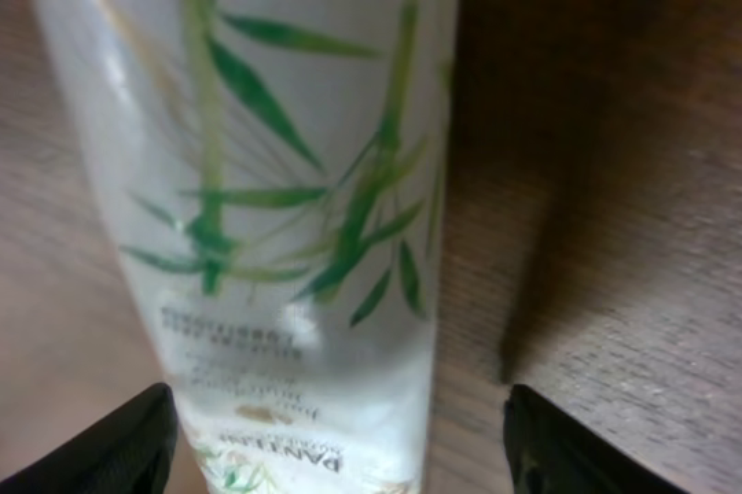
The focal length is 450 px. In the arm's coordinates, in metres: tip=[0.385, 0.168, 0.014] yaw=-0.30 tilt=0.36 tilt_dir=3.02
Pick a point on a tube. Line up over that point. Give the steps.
Tube: pixel (260, 107)
Going straight down, the gripper lands at: (333, 408)
Gap right in the picture ≈ -0.006 m
Gap up in the picture ≈ 0.063 m
Picture right, in the arm's axes = (cos(yaw), sin(yaw)) = (cos(-0.30), sin(-0.30)) = (0.955, -0.296)
Picture up, in the arm's axes = (-sin(yaw), cos(yaw)) = (0.296, 0.955)
Move = gap right * picture right + gap up * picture up = -0.006 * (0.955, -0.296) + 0.063 * (0.296, 0.955) = (0.013, 0.062) m
New position = tip + move = (0.385, 0.168) + (0.013, 0.062) = (0.398, 0.230) m
Length of the move = sqrt(0.013^2 + 0.062^2) = 0.063 m
Lined up to begin with (within 0.02 m)? 0.063 >= 0.02, so no
